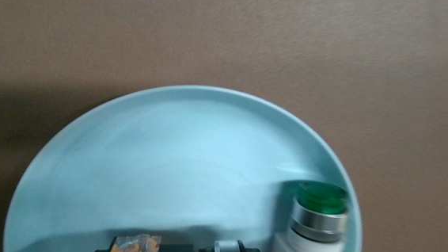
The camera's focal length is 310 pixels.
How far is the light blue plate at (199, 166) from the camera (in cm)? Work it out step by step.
True size ≈ 16.3 cm
Edges: (9, 207), (341, 166)
Apparent size = √((341 − 9)² + (207 − 166)²) = 335 px
Depth = focal length × true size / apparent size = 310 × 16.3 / 335 = 15.1 cm
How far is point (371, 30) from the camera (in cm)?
15.3
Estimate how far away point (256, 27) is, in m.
0.149
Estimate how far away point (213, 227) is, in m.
0.174
